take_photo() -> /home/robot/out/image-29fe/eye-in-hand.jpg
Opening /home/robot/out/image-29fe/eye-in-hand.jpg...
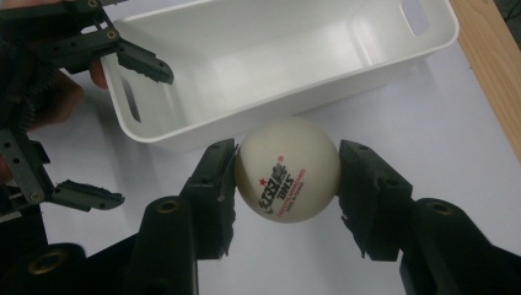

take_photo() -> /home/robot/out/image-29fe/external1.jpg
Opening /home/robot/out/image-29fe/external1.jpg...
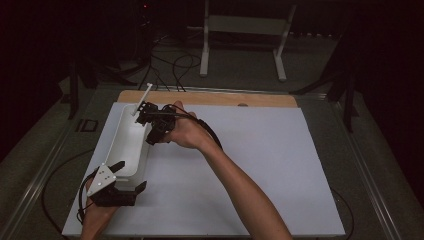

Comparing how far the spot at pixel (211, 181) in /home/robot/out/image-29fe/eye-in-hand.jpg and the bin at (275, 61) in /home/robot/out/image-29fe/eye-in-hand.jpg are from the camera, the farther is the bin at (275, 61) in /home/robot/out/image-29fe/eye-in-hand.jpg.
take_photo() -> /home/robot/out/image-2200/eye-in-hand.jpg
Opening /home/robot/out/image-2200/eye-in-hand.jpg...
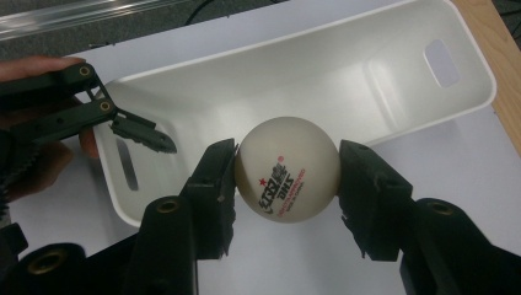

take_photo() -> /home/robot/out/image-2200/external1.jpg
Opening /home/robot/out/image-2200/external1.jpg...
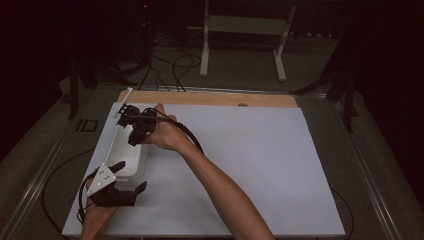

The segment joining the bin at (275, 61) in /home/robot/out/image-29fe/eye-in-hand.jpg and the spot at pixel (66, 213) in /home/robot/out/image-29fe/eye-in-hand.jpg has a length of 27 centimeters.
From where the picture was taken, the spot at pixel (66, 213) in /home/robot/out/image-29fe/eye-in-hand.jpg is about 27 centimeters away.
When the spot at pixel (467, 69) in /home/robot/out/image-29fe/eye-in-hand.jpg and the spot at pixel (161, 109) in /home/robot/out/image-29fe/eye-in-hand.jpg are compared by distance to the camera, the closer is the spot at pixel (161, 109) in /home/robot/out/image-29fe/eye-in-hand.jpg.
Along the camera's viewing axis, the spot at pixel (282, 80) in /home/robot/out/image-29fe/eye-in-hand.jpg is 30 centimeters out.
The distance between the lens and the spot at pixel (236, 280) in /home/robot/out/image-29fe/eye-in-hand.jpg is 26 centimeters.
